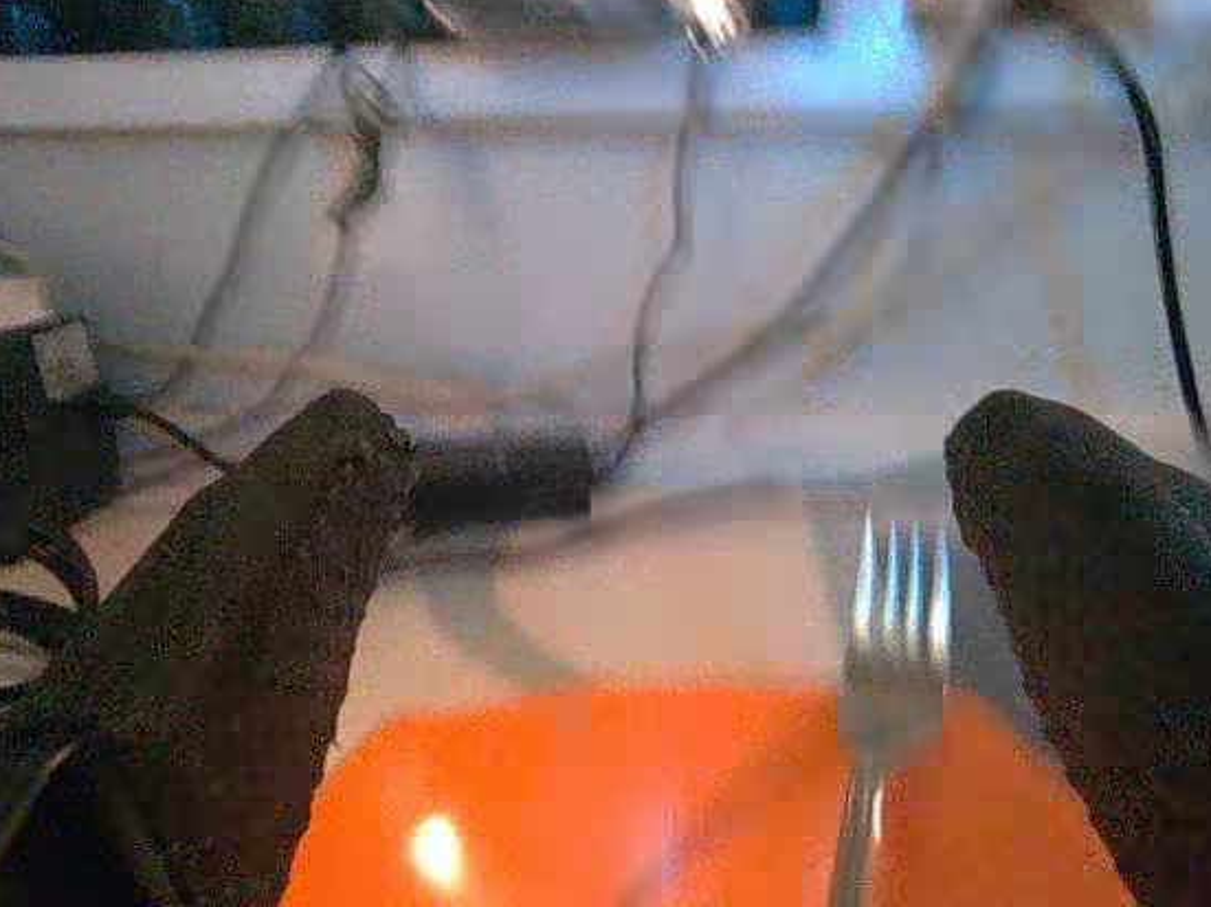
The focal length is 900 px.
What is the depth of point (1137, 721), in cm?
6.8
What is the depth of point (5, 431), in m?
0.426
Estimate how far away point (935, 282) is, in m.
0.458
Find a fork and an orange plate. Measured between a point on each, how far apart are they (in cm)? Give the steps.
Fork: pixel (902, 616), depth ~ 23.6 cm
Orange plate: pixel (642, 796), depth ~ 22.8 cm
Gap across the image ~ 8.2 cm
Depth gap = 23.6 - 22.8 = 0.8 cm
Total distance = sqrt(gap across the image**2 + depth gap**2) = sqrt(8.2**2 + 0.8**2) = 8.2 cm
